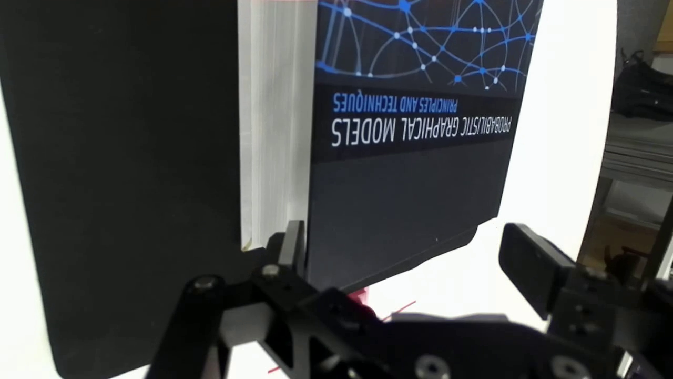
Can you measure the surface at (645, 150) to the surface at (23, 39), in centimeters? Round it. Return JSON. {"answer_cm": 337}
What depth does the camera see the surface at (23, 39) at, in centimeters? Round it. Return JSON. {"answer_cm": 13}
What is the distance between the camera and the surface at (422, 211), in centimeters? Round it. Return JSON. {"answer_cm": 22}
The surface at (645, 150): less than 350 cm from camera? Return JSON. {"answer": true}
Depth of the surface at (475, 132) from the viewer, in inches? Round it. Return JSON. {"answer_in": 9}
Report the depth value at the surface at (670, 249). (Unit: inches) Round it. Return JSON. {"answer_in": 61}
